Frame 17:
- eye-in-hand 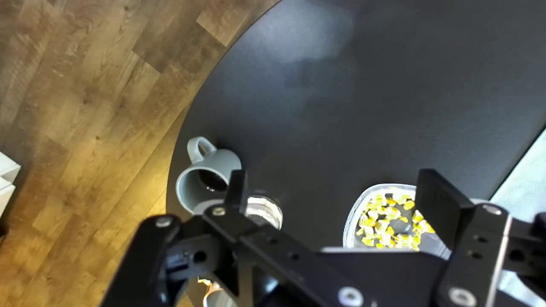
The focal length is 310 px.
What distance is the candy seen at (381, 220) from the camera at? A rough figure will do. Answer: 22 in.
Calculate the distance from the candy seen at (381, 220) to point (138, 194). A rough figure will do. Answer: 51 in.
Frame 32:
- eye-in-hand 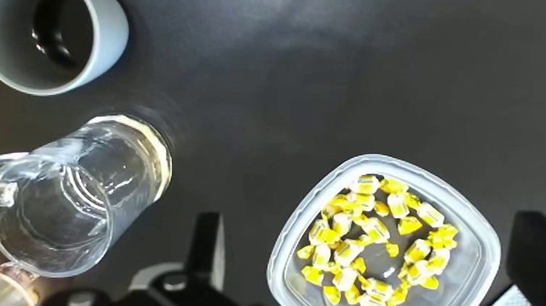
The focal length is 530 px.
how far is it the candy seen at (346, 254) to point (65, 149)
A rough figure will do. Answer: 10 in.
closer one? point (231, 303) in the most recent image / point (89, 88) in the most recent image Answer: Point (231, 303) in the most recent image.
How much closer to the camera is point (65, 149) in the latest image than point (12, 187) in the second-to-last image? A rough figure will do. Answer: 45 in.
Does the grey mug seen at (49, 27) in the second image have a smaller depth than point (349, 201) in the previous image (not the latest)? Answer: Yes.
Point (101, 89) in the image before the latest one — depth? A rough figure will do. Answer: 54 in.
